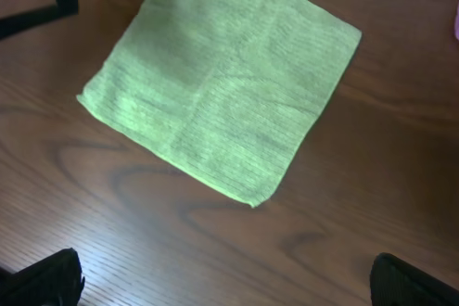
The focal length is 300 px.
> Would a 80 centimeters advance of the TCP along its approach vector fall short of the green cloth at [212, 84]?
Nope.
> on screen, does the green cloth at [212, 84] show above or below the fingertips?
Above.
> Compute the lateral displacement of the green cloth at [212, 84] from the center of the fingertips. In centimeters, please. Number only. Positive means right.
-1.7
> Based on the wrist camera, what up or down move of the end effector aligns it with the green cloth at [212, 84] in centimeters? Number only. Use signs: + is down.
-0.2
